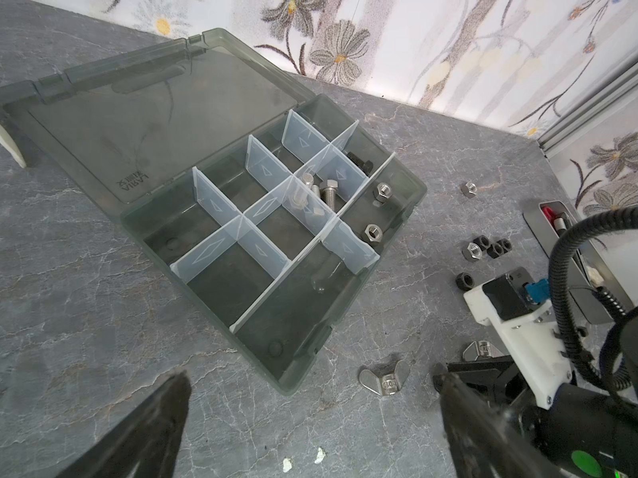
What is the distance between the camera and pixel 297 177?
29.6 cm

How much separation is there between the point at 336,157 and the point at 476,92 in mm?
447

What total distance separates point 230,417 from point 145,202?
190 millimetres

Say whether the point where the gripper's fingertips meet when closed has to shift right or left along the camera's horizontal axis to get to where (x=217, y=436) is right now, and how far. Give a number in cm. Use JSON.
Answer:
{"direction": "left", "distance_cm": 8.1}

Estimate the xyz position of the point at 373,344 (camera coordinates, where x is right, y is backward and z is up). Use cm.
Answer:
(6.0, -29.8, -10.9)

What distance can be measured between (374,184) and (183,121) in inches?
10.65

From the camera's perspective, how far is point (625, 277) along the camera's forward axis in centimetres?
57.0

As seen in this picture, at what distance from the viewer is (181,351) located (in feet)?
0.770

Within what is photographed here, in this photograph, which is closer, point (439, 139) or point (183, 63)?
point (183, 63)

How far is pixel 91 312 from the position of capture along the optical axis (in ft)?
0.737

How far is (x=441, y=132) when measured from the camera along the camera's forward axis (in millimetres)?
528

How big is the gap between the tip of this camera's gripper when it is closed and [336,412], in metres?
0.194

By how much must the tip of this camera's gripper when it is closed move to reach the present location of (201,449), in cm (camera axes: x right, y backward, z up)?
(-9.1, -11.8, -10.7)

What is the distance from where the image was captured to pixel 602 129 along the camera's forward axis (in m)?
0.613

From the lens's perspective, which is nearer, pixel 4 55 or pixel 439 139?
pixel 4 55

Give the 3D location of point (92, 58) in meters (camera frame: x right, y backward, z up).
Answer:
(-0.288, -0.332, 0.215)

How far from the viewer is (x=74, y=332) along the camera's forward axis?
0.707 feet

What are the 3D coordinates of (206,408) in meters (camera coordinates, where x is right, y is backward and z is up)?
(-0.095, -0.224, -0.133)

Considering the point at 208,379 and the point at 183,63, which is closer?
the point at 208,379

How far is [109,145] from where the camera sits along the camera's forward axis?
281 millimetres

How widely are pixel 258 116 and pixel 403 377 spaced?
0.357 meters

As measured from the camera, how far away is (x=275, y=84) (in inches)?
16.20

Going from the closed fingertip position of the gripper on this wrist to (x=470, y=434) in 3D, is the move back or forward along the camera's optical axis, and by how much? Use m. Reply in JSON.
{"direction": "back", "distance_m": 0.017}

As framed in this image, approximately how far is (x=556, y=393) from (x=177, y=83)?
19.84 inches

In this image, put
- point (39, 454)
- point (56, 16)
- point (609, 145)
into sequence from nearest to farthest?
1. point (39, 454)
2. point (56, 16)
3. point (609, 145)

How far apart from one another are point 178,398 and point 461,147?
1.944ft

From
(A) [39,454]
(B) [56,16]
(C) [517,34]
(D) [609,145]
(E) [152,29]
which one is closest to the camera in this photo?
(A) [39,454]
